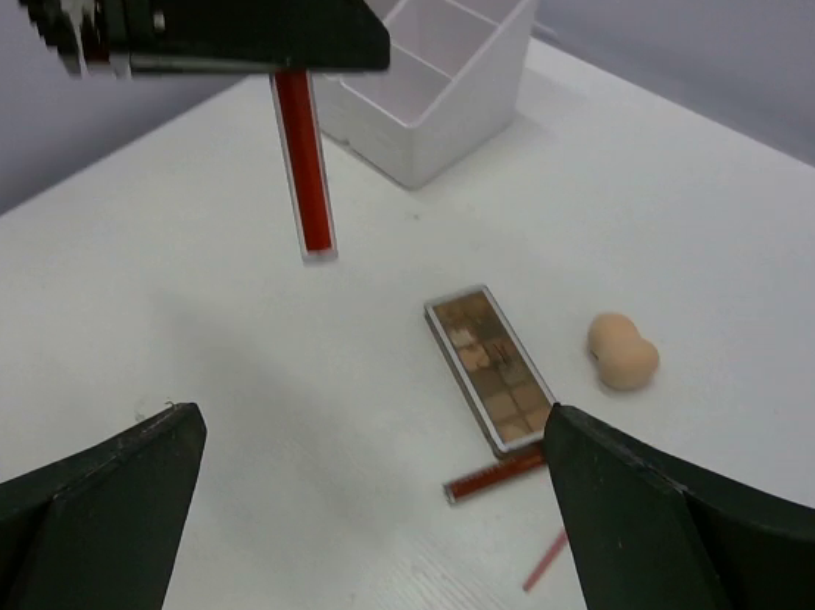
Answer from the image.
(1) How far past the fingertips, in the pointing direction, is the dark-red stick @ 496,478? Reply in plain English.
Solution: Along the tool axis, the dark-red stick @ 496,478 sits beyond the tool tip by 8.9 centimetres.
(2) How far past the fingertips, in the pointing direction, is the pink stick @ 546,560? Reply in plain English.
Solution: Along the tool axis, the pink stick @ 546,560 sits beyond the tool tip by 4.1 centimetres.
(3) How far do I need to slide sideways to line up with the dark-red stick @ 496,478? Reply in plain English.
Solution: Seen from the wrist camera, the dark-red stick @ 496,478 is offset from the fingertips by 7.9 centimetres to the right.
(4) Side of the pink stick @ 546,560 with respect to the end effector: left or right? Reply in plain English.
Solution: To grasp the pink stick @ 546,560, the jaws have to slide right.
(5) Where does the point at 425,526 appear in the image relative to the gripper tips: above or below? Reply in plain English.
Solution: The point at 425,526 appears below the gripper tips in the image.
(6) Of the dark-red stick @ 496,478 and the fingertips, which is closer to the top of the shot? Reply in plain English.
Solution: The fingertips are nearer the top of the shot than the dark-red stick @ 496,478.
